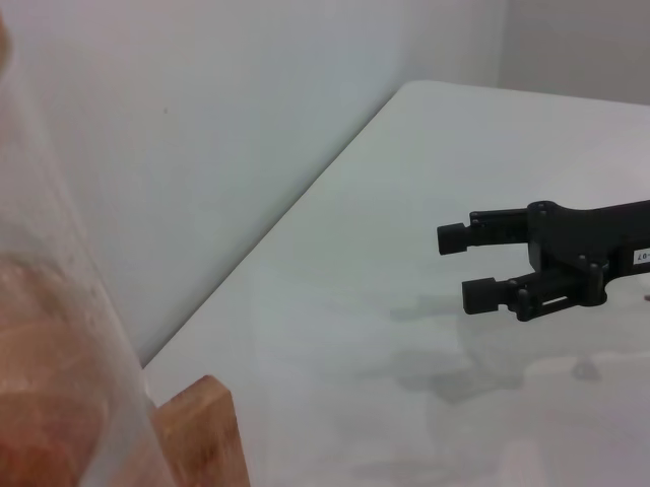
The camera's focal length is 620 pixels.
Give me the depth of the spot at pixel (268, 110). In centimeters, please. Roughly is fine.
54 cm.
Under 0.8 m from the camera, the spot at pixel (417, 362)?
Yes.
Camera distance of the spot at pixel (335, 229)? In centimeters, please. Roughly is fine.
56 cm.
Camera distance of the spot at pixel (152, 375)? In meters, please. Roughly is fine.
0.44 m.
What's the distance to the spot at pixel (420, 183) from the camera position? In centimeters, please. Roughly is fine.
61 cm.
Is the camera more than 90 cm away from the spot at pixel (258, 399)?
No.
